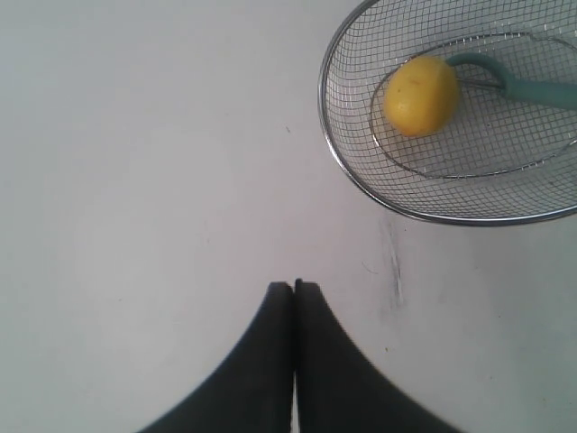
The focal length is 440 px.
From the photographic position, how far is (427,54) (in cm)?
39.8

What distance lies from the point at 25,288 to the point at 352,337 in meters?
0.282

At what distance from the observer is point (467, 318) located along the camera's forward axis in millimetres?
380

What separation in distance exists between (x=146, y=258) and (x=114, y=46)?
0.643ft

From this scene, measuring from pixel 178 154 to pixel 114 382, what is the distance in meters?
0.200

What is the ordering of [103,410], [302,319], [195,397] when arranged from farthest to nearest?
1. [103,410]
2. [302,319]
3. [195,397]

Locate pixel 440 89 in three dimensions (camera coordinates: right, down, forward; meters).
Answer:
(0.116, -0.081, 0.337)

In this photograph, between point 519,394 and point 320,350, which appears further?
point 519,394

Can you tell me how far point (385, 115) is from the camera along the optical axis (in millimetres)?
394

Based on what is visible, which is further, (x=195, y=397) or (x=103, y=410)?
(x=103, y=410)

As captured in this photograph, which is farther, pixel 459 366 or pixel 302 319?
pixel 459 366

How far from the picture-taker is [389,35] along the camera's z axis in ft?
1.297

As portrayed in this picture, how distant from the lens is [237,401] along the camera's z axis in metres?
0.066

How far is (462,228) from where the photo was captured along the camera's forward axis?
0.391 metres

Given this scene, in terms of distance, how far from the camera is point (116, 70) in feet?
1.339

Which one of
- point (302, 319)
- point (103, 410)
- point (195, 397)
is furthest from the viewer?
point (103, 410)

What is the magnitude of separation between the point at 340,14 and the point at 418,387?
1.104ft

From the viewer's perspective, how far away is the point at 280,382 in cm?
7.3

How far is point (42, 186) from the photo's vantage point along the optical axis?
39.4 cm

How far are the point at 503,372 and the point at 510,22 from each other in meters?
0.304

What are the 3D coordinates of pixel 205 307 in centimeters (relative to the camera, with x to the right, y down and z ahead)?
(-7.1, 9.5, 38.3)

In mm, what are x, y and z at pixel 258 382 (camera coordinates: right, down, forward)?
(-5, 30, 72)

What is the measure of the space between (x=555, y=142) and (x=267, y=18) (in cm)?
28.1
